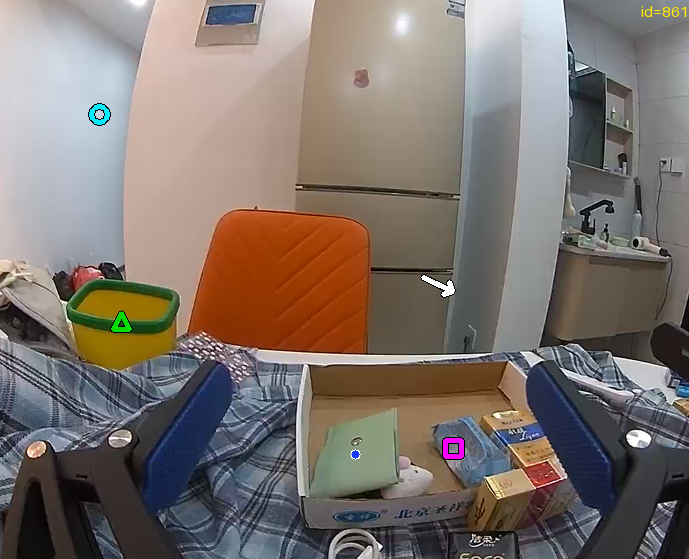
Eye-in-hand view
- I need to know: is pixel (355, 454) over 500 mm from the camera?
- no
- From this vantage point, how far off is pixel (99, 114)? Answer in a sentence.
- The z-distance from the camera to pixel (99, 114) is 2370 mm.
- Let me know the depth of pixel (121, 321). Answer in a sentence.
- Pixel (121, 321) has a depth from the camera of 319 mm.
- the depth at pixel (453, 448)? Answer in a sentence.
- In camera coordinates, pixel (453, 448) has a depth of 278 mm.
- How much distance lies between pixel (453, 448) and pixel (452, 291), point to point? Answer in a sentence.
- The 3D distance between pixel (453, 448) and pixel (452, 291) comes to 1536 mm.
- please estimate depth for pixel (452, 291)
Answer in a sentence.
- The camera depth at pixel (452, 291) is 1743 mm.
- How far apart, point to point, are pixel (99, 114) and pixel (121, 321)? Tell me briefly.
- Straight-line distance, pixel (99, 114) to pixel (121, 321): 3239 mm.
